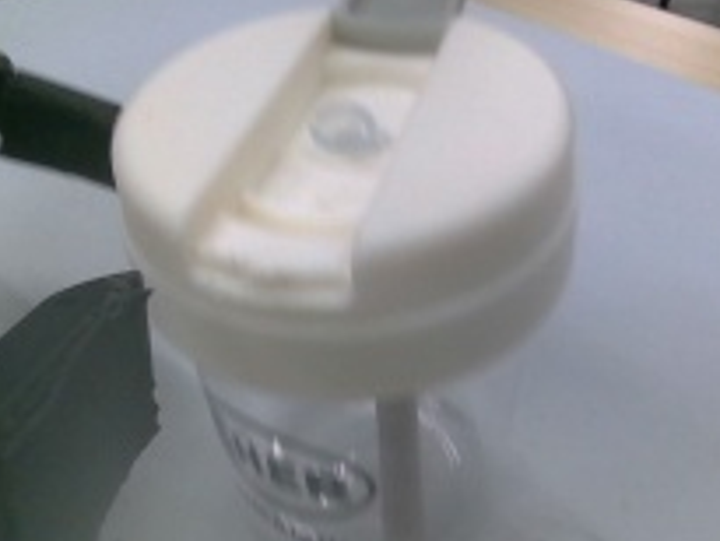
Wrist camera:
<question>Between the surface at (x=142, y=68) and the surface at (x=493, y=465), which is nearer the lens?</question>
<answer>In the depth comparison of the surface at (x=493, y=465) and the surface at (x=142, y=68), the closer one is the surface at (x=493, y=465).</answer>
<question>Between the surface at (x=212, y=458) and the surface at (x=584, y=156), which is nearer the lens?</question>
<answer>In the depth comparison of the surface at (x=584, y=156) and the surface at (x=212, y=458), the closer one is the surface at (x=212, y=458).</answer>
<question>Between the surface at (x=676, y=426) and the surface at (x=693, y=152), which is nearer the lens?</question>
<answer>In the depth comparison of the surface at (x=693, y=152) and the surface at (x=676, y=426), the closer one is the surface at (x=676, y=426).</answer>
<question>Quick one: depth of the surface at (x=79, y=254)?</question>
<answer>The distance between the camera and the surface at (x=79, y=254) comes out to 28.2 centimetres.</answer>
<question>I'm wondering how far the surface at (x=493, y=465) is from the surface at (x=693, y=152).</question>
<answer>The vector from the surface at (x=693, y=152) to the surface at (x=493, y=465) has a length of 17.1 centimetres.</answer>
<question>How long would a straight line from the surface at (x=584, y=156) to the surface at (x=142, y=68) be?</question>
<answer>The surface at (x=584, y=156) and the surface at (x=142, y=68) are 22.1 centimetres apart.</answer>
